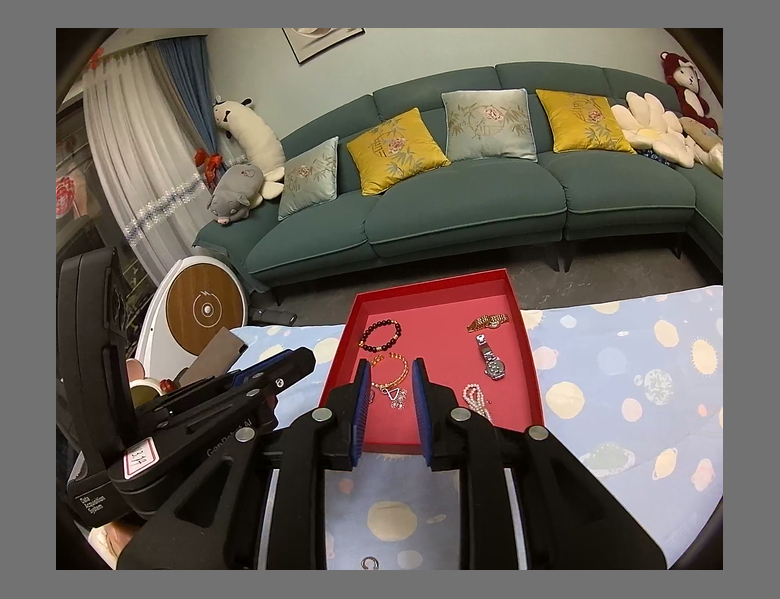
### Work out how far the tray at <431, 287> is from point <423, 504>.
The distance is about 29.4 cm.

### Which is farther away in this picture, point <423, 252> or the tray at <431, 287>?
Point <423, 252> is farther.

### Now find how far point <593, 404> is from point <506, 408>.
About 10.5 cm apart.

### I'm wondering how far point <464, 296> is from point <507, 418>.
Best guess: 20.0 cm.

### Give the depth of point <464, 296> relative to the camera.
Close to 38.2 cm.

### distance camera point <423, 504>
Close to 19.2 cm.

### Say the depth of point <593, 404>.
It's roughly 19.5 cm from the lens.

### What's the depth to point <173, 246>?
109.5 cm or so.

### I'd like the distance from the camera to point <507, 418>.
Close to 23.2 cm.

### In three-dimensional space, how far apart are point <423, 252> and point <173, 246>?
Estimated: 142.8 cm.

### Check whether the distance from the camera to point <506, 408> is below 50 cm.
yes

